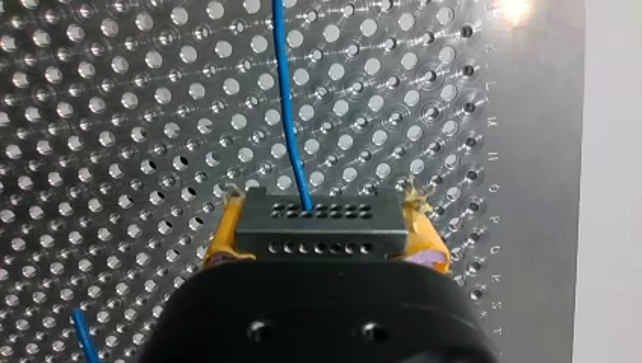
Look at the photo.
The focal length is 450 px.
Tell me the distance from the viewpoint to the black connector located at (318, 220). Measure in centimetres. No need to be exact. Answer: 12 centimetres
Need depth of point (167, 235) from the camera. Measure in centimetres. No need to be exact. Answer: 29 centimetres
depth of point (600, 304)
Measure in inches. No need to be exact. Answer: 12 inches
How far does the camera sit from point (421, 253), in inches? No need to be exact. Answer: 5 inches
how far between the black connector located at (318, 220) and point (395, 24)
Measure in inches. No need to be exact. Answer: 6 inches
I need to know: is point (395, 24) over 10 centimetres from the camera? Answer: yes
